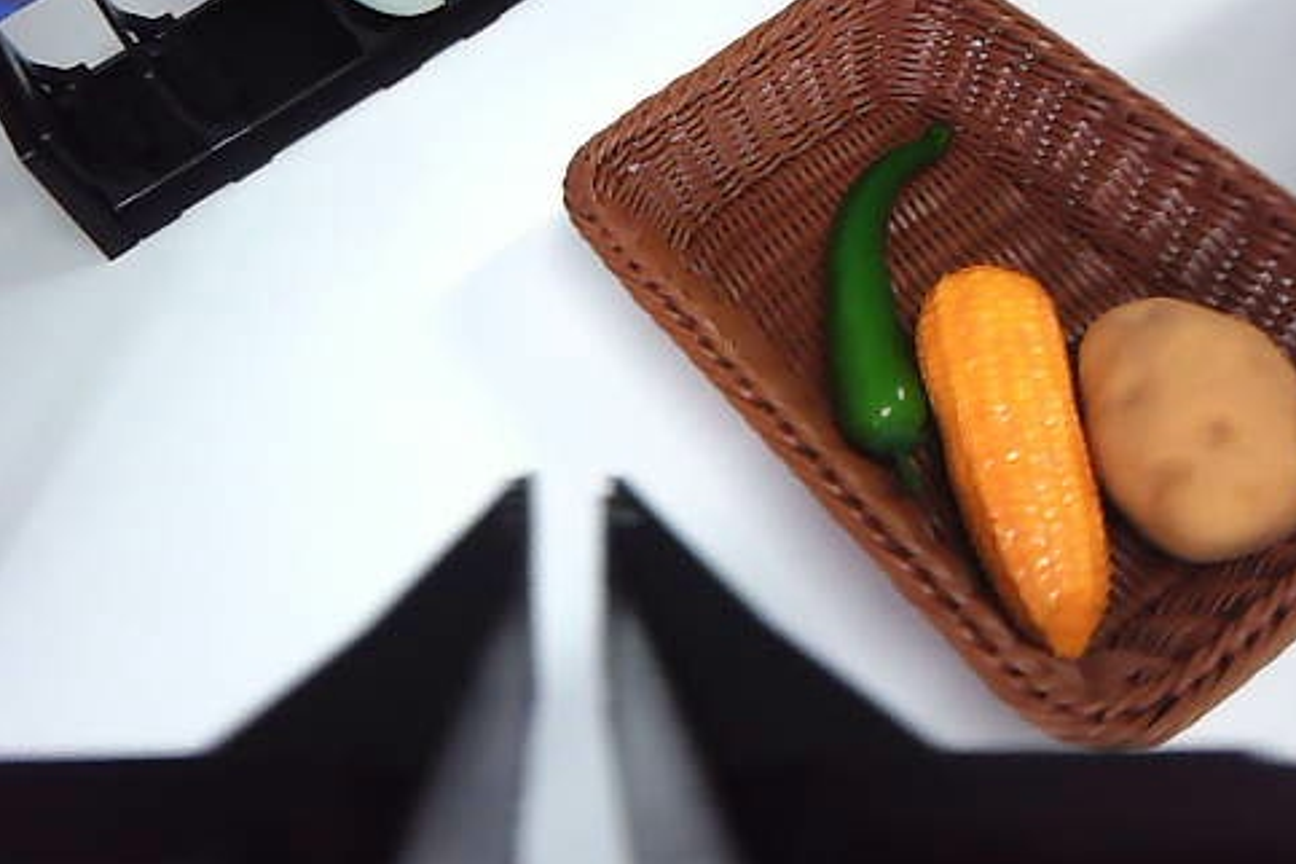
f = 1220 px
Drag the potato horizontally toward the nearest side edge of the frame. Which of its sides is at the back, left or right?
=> left
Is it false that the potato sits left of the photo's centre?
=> yes
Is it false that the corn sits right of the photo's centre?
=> no
